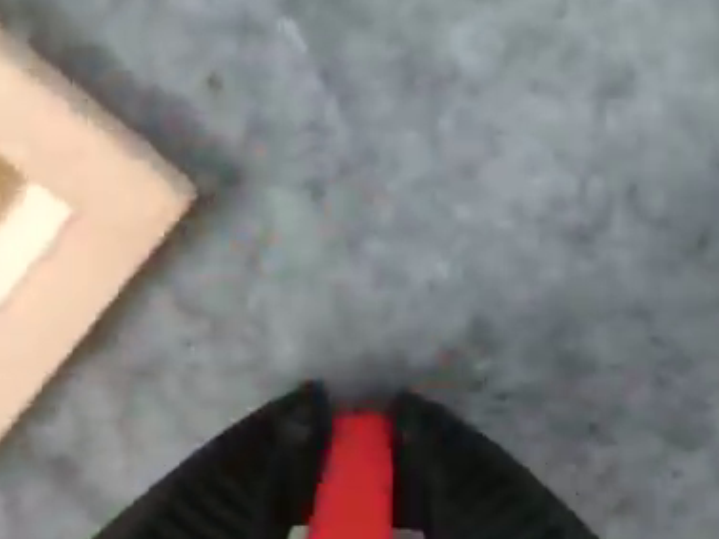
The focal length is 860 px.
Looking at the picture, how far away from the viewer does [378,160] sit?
107 mm

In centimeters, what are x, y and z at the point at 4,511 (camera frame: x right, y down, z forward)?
(-4.9, 3.3, 12.1)

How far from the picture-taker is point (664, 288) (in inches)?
4.50

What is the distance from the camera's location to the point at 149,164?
3.94 inches

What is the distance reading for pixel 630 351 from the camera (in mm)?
117

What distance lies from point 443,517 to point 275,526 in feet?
0.068

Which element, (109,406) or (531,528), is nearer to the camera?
(531,528)

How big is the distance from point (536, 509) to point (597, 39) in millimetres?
56

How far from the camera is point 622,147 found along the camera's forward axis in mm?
108

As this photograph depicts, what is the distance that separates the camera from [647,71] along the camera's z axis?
0.105 m

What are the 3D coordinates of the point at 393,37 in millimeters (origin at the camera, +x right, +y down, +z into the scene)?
(4, -27, 102)

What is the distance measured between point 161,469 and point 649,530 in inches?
2.79

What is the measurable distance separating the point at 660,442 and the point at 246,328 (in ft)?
0.198

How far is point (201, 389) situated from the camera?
0.116m

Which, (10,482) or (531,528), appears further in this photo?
(10,482)

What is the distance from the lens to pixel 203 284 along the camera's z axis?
0.111 metres

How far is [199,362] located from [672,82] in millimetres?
70

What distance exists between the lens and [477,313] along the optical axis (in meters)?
0.114

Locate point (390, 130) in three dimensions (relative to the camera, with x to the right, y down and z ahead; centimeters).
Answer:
(0.4, -1.7, 10.6)

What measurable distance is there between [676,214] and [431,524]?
5.1cm
